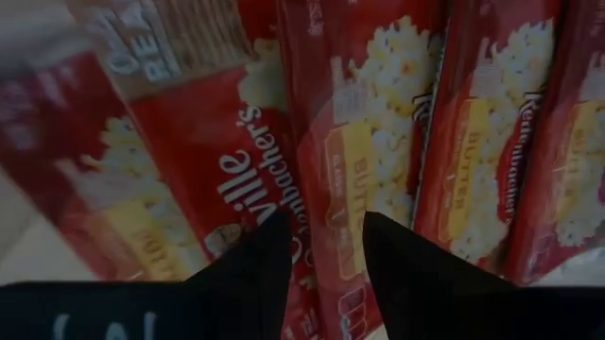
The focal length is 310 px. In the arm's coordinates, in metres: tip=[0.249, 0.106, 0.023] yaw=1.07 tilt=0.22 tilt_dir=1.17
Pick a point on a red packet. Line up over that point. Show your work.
Red packet: pixel (501, 31)
Where the gripper would land: (333, 226)
Offset right in the image ≈ 0.058 m
Offset up in the image ≈ 0.066 m
Image right, in the arm's axes = (cos(yaw), sin(yaw)) = (cos(1.07), sin(1.07)) = (0.480, 0.877)
Image up, in the arm's axes = (-sin(yaw), cos(yaw)) = (-0.877, 0.480)
Move = offset right * image right + offset up * image up = 0.058 * (0.480, 0.877) + 0.066 * (-0.877, 0.480) = (-0.030, 0.083) m
New position = tip + move = (0.249, 0.106) + (-0.030, 0.083) = (0.219, 0.189) m
Length of the move = sqrt((-0.030)^2 + 0.083^2) = 0.088 m
Lined up to begin with (within 0.02 m)? 0.088 >= 0.02, so no
